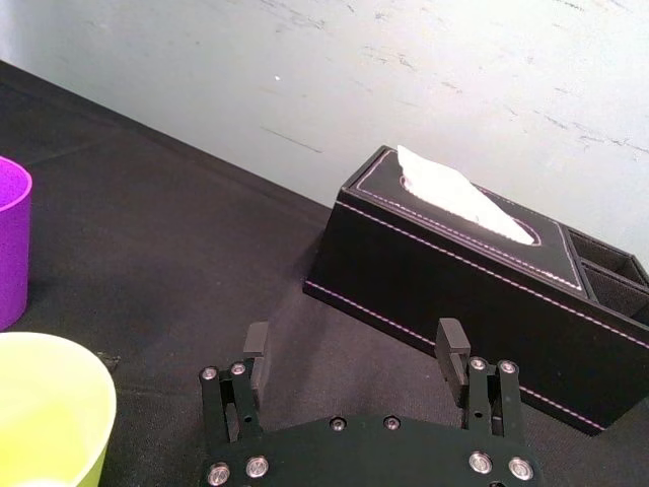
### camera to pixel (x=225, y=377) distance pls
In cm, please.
15.7

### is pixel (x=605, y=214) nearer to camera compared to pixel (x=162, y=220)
No

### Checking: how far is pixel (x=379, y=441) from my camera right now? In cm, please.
12.2

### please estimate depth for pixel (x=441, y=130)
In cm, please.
61.1

